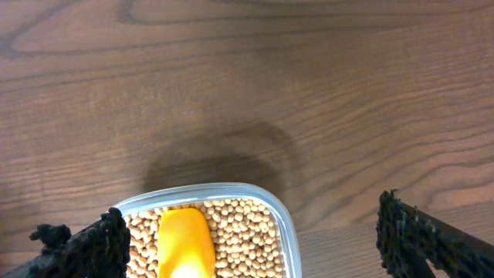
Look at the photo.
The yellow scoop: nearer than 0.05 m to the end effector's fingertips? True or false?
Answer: false
